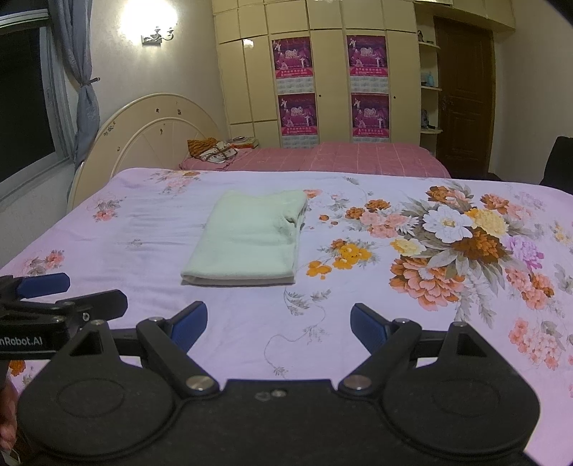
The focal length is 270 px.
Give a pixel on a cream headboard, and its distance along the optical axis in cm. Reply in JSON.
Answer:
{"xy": [157, 133], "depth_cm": 154.9}

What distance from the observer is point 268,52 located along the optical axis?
2.089 metres

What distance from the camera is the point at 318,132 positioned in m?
2.498

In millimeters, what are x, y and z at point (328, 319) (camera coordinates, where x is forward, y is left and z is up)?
(333, -59, -96)

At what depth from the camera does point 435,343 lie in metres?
0.079

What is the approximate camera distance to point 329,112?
2.363 meters

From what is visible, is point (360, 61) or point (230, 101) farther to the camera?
point (230, 101)

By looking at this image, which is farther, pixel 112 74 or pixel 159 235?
pixel 112 74

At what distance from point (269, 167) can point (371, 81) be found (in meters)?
1.434

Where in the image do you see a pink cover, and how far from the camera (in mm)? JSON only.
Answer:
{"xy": [340, 162], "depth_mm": 1609}

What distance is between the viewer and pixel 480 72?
193.0 cm

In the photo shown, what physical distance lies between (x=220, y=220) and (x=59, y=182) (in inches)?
44.17

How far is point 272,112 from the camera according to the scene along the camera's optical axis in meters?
2.452

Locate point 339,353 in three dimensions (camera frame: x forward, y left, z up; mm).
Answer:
(288, -66, -125)

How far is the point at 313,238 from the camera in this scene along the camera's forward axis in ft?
1.621

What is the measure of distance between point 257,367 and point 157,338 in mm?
237

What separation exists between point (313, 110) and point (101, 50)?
1.967 meters

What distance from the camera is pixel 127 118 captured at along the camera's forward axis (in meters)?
1.268

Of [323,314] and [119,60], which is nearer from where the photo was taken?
[323,314]
